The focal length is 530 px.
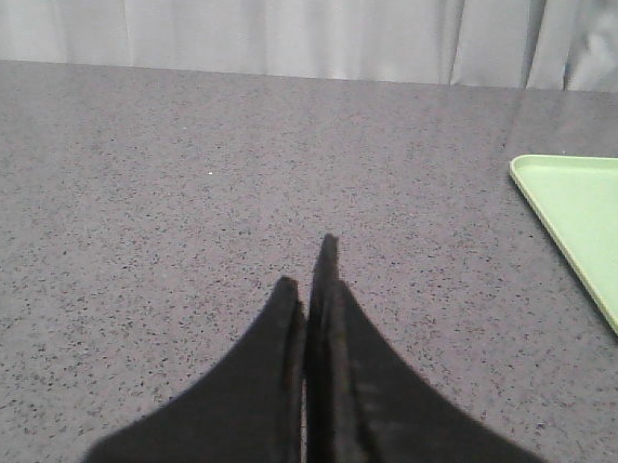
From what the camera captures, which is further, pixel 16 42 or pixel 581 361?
pixel 16 42

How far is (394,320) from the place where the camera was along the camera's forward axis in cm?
36.0

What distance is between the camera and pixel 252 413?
2.62 inches

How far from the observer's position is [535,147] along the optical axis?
1.951ft

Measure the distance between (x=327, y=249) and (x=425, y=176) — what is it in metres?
0.41

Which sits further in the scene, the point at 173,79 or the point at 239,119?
the point at 173,79

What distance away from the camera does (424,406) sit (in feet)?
0.23

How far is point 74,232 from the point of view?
1.381ft

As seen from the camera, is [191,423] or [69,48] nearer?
[191,423]

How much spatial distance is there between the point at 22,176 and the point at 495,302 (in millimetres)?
416

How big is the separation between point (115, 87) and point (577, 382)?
596 millimetres

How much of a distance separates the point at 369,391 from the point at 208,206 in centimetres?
40.1

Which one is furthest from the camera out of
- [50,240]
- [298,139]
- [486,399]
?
[298,139]

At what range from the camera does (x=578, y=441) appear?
294 mm

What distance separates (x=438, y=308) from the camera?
371 mm

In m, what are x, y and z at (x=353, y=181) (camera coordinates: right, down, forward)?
(0.043, -0.049, 0.510)

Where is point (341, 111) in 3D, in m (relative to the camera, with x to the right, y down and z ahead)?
(0.040, -0.148, 0.649)

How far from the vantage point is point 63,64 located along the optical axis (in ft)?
2.37

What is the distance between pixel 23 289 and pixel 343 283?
32.4 centimetres

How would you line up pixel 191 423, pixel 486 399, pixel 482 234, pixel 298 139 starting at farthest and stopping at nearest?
1. pixel 298 139
2. pixel 482 234
3. pixel 486 399
4. pixel 191 423

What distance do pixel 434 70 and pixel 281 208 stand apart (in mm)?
392

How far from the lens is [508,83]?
0.74m

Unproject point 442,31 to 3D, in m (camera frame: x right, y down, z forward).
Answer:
(0.180, -0.270, 0.702)
